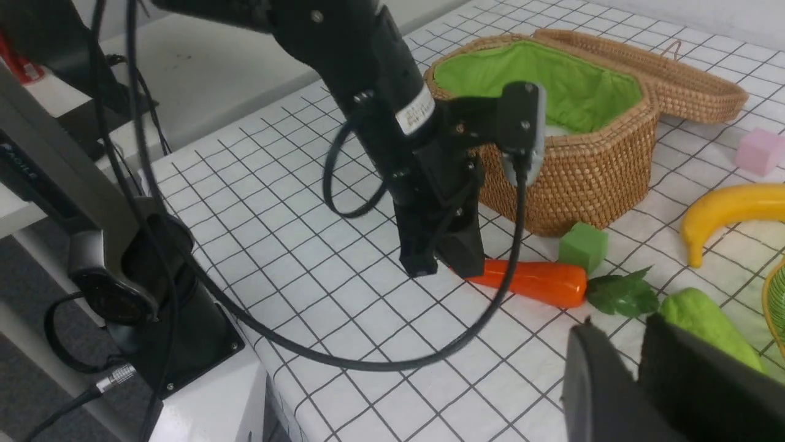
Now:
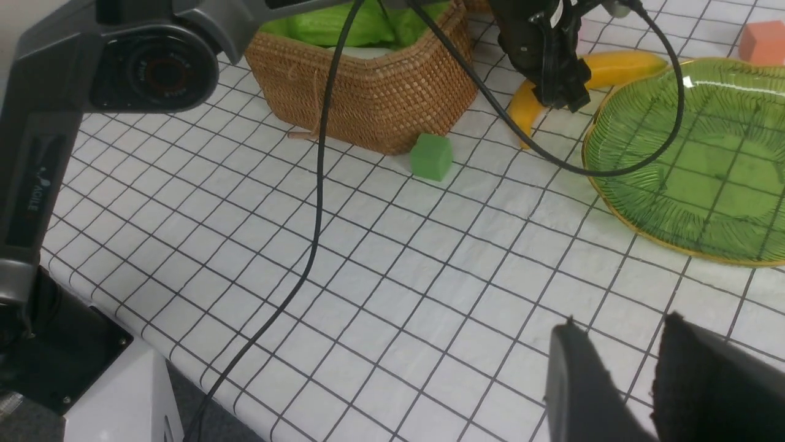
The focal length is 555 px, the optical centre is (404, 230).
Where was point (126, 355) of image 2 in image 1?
[233, 360]
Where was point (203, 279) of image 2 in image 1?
[325, 307]
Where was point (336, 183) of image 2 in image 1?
hidden
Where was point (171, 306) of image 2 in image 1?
[289, 324]
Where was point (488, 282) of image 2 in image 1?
hidden
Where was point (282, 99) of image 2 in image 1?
hidden
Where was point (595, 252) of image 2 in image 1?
hidden
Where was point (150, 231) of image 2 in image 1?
[289, 248]
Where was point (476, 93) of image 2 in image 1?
[646, 194]
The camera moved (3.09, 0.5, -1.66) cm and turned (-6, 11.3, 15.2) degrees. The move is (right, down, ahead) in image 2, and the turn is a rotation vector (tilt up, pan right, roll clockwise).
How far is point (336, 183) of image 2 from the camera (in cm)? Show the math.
Same point in image 1: hidden, so can't triangulate
Estimated depth ≈ 64.9 cm
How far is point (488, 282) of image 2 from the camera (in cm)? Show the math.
Same point in image 1: hidden, so can't triangulate
Estimated depth ≈ 52.6 cm
